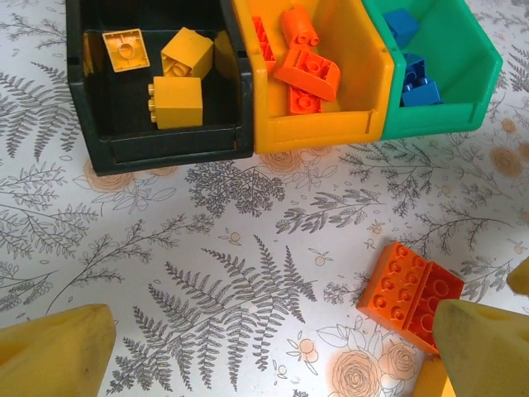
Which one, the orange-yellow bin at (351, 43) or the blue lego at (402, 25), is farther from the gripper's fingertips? the blue lego
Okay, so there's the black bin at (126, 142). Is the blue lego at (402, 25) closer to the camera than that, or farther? farther
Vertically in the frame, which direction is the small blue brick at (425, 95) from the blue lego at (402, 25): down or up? down
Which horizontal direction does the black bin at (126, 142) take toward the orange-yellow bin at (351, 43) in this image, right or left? right
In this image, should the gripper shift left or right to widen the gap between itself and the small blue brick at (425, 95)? left
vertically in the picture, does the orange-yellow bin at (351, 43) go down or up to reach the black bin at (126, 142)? down
